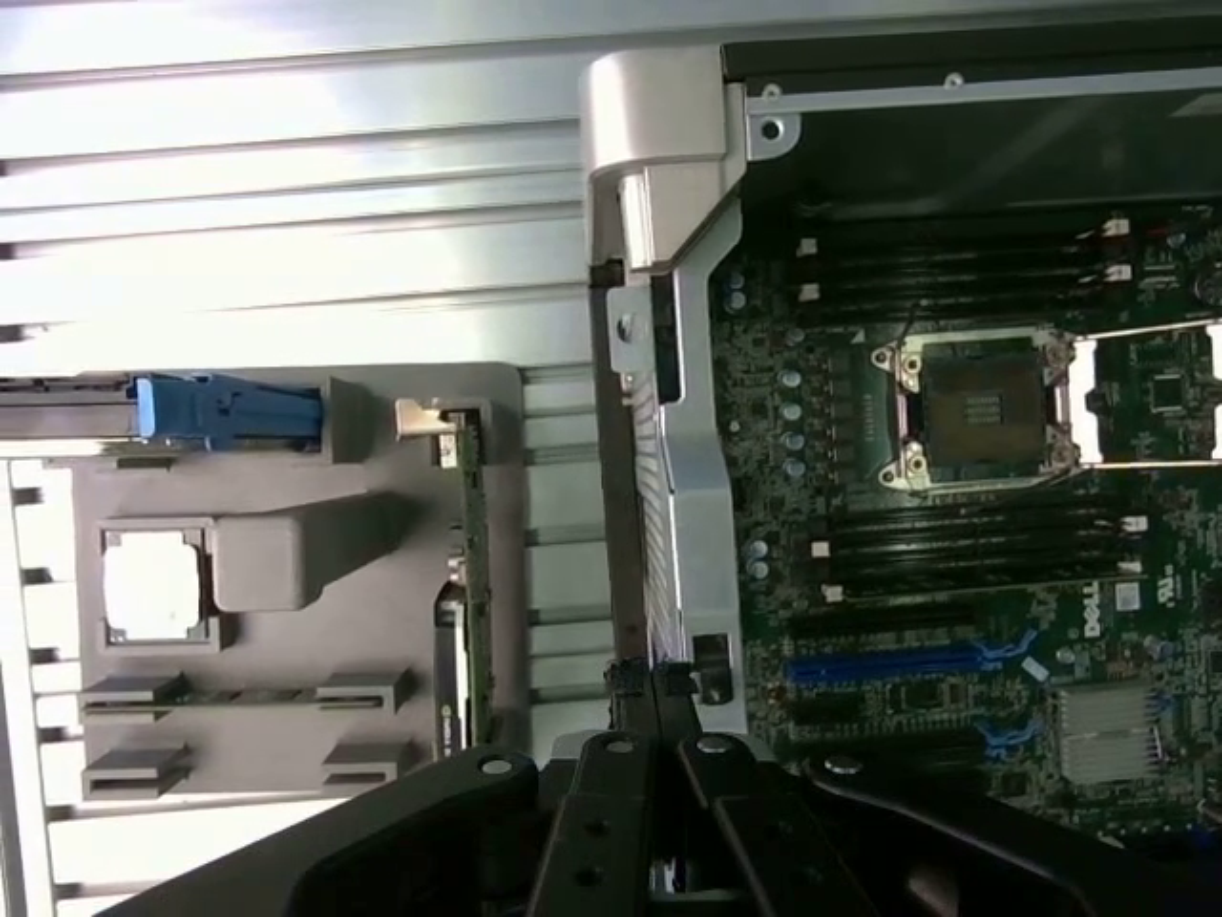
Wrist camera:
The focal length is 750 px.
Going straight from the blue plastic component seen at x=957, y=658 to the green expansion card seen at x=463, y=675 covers 9 in.
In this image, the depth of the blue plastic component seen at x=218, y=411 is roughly 9 in.
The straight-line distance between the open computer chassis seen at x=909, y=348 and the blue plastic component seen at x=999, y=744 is 7 in.
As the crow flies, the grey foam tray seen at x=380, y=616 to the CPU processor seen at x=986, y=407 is 12 in.
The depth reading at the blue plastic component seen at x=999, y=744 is 14 in.
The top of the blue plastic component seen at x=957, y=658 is 1 in above the table.
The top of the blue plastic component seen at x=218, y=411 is 7 in above the table.
